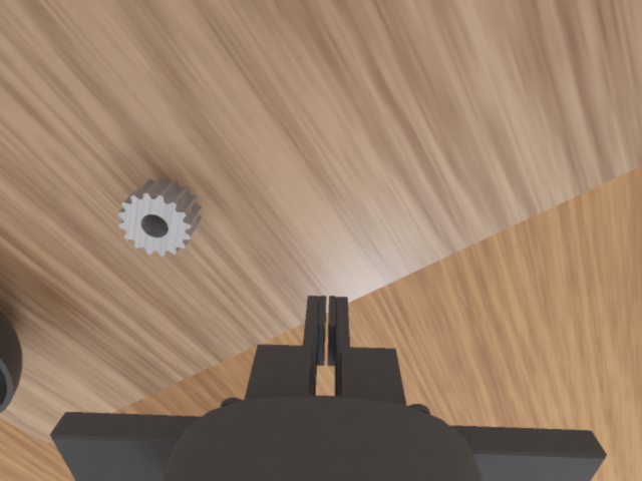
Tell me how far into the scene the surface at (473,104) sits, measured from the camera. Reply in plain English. Estimated at 0.147m.
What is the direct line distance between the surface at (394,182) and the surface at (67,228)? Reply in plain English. Roughly 0.154m.
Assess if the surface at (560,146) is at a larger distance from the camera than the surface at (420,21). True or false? true
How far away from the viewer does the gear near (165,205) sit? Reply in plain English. Looks like 0.152m.
